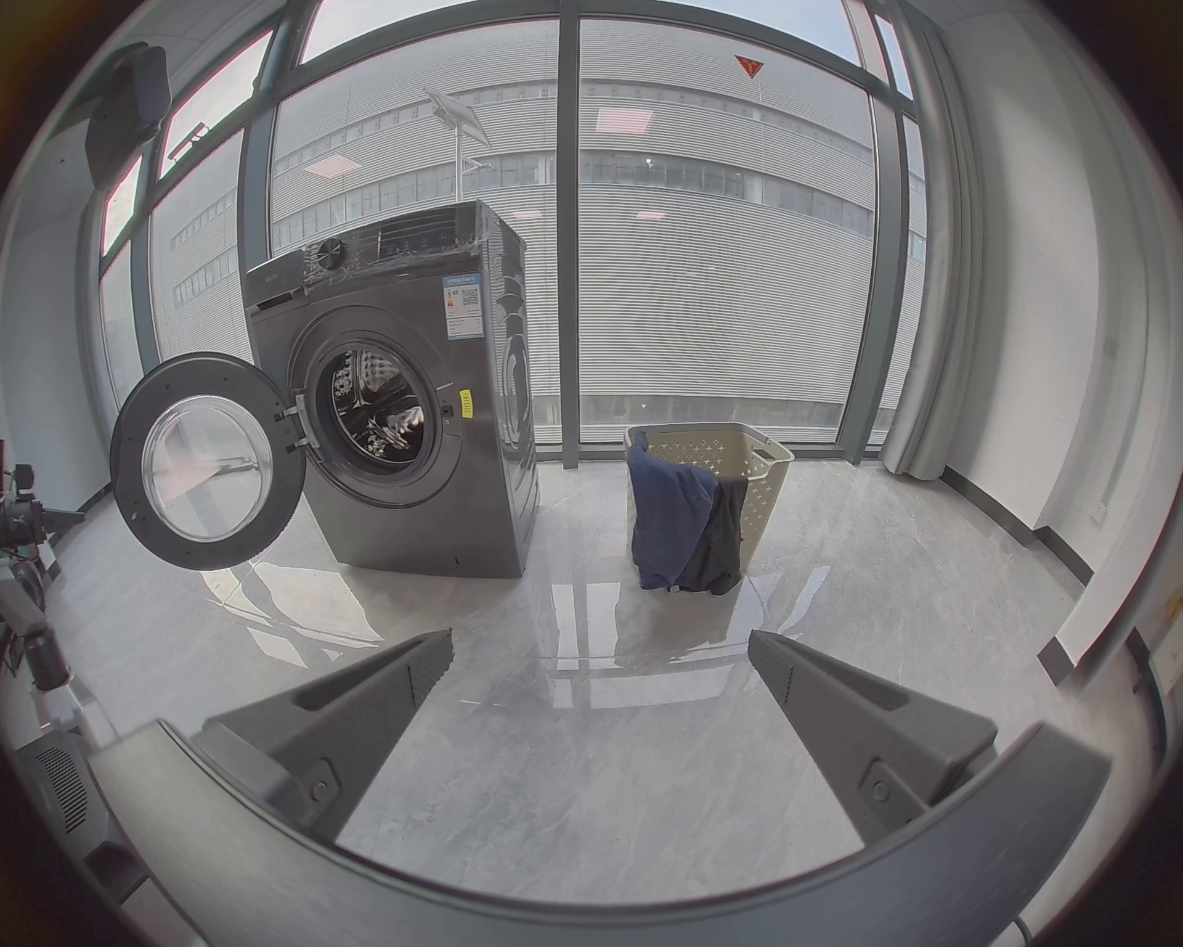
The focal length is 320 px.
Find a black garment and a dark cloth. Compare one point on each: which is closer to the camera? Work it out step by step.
Black garment: pixel (712, 570), depth ≈ 67.6 cm
Dark cloth: pixel (671, 494), depth ≈ 58.5 cm
Comparison: 58.5 < 67.6
Closer to the camera: dark cloth
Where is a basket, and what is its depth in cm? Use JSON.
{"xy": [729, 449], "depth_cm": 88.3}
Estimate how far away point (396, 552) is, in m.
0.758
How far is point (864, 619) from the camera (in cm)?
63.1
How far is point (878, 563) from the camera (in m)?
0.799
